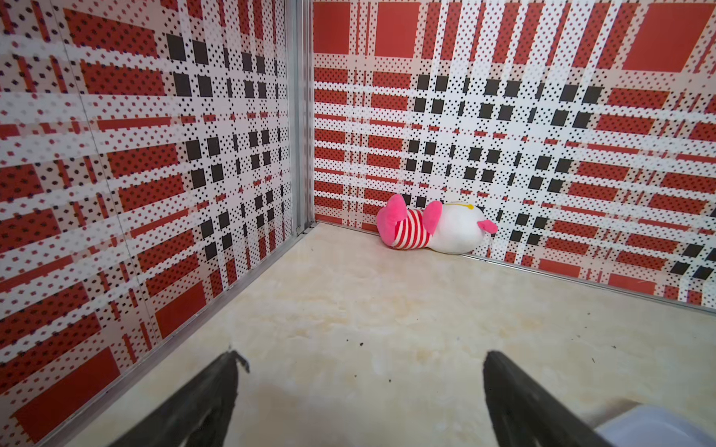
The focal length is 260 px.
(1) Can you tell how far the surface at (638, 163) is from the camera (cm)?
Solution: 39.2 centimetres.
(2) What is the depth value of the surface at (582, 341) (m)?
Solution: 0.314 metres.
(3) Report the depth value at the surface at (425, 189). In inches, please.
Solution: 20.1 inches.
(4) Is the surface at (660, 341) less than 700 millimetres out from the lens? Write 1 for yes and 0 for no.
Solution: 1
